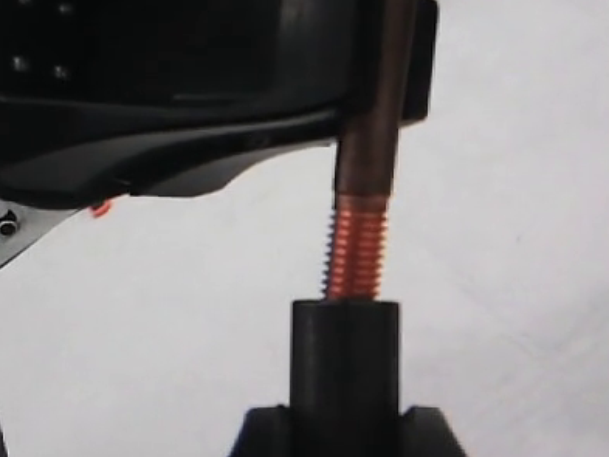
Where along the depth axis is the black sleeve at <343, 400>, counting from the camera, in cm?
The camera is 11.1 centimeters from the black sleeve at <343, 400>.

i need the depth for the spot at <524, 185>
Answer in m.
The depth is 0.495 meters.

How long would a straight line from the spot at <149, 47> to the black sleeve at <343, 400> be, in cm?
Approximately 6.0 centimeters.

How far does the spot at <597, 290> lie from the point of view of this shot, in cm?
Roughly 42.6 centimeters.

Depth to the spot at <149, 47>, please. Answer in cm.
I'd say 11.7 centimeters.

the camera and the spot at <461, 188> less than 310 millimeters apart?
nope

